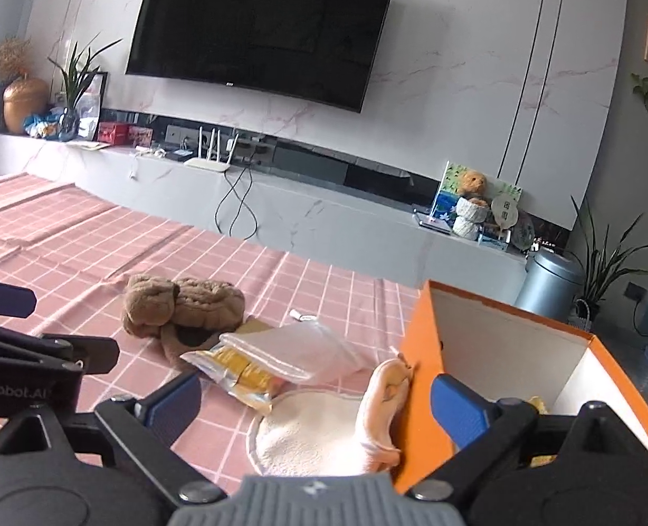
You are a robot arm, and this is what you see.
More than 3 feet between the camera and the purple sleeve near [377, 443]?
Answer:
no purple sleeve visible
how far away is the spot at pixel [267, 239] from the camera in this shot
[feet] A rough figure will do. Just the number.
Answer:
6
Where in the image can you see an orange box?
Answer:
[640, 403]
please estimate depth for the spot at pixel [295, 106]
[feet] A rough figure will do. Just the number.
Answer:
6
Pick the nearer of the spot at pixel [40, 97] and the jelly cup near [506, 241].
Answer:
not visible
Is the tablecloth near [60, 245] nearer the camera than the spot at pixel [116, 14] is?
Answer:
yes
